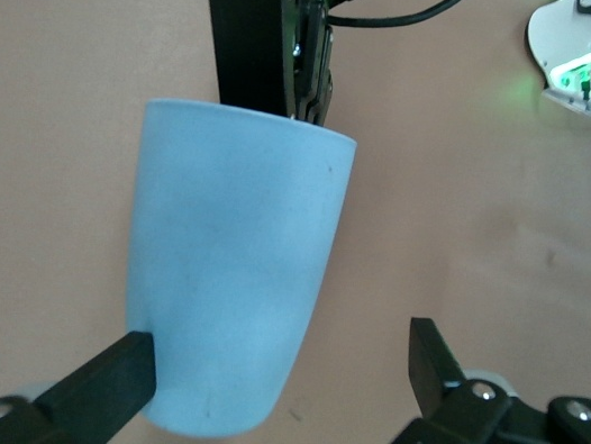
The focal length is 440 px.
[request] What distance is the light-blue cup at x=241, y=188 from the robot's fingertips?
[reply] The light-blue cup at x=241, y=188 is 7.1 cm away.
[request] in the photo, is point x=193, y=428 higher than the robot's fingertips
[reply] No.
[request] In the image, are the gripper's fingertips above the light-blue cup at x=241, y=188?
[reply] No.
